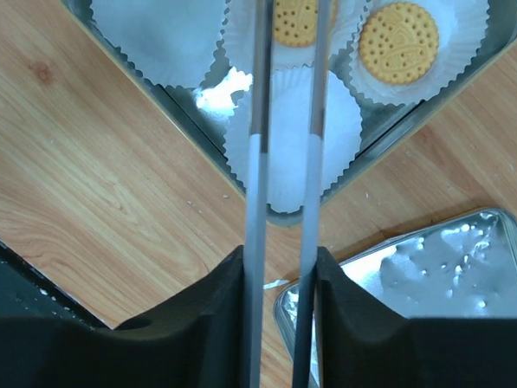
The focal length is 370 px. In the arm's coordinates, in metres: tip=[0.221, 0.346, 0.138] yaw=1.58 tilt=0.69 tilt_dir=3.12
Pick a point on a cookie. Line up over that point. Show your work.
Cookie: pixel (297, 19)
Spot straight below the gripper: (284, 211)
Offset right in the image ≈ 0.008 m
Offset up in the image ≈ 0.116 m
Image right, in the arm's axes = (cos(yaw), sin(yaw)) = (cos(1.58), sin(1.58)) = (-0.009, 1.000)
Image up, in the arm's axes = (-sin(yaw), cos(yaw)) = (-1.000, -0.009)
Move = offset right · image right + offset up · image up = 0.008 · (-0.009, 1.000) + 0.116 · (-1.000, -0.009) = (-0.116, 0.007) m
Goal = tip + move = (0.221, 0.346) + (-0.116, 0.007) = (0.105, 0.353) m
Length of the move = √((-0.116)² + 0.007²) = 0.116 m
Already lined up (within 0.02 m)? 0.116 ≥ 0.02, so no
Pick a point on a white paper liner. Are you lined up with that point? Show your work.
White paper liner: pixel (237, 44)
Spot straight below the gripper: (284, 211)
Offset right in the image ≈ -0.027 m
Offset up in the image ≈ 0.100 m
Image right, in the arm's axes = (cos(yaw), sin(yaw)) = (cos(1.58), sin(1.58)) = (-0.009, 1.000)
Image up, in the arm's axes = (-sin(yaw), cos(yaw)) = (-1.000, -0.009)
Move = offset right · image right + offset up · image up = -0.027 · (-0.009, 1.000) + 0.100 · (-1.000, -0.009) = (-0.100, -0.028) m
Goal = tip + move = (0.221, 0.346) + (-0.100, -0.028) = (0.121, 0.318) m
Length of the move = √((-0.100)² + (-0.028)²) = 0.104 m
Lined up (within 0.02 m)? 0.104 ≥ 0.02, so no
